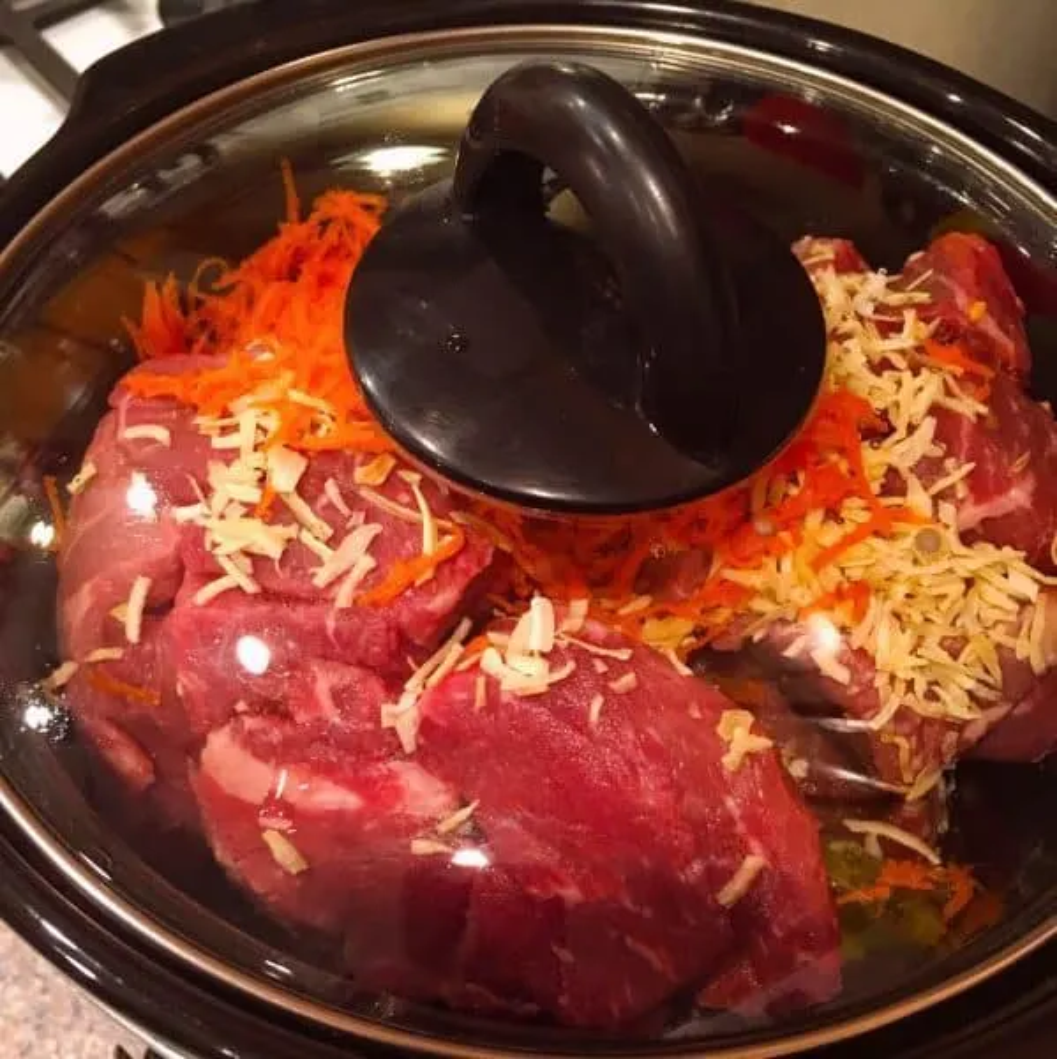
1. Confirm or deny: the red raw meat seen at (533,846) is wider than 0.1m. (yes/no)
No
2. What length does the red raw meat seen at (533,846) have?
About 0.133m, I think.
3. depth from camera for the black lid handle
The black lid handle sits about 0.406m away.
